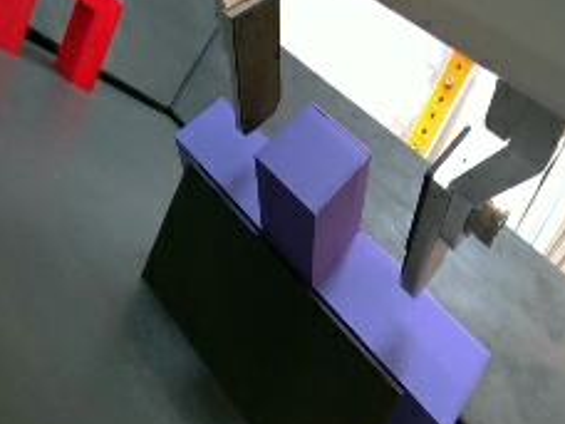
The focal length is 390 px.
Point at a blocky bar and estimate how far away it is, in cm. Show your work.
Position in the image: (313, 194)
Edges: (265, 143), (356, 234)
Span in pixels = sqrt((356 - 265)^2 + (234 - 143)^2) = 129 px
Physical span: about 4.7 cm
Distance = focal length * physical span / span in pixels = 390 * 4.7 / 129 = 14.2 cm
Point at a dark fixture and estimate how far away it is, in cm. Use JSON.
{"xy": [246, 338], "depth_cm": 16.1}
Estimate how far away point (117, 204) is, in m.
0.23
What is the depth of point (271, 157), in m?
0.14
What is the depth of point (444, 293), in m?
0.40
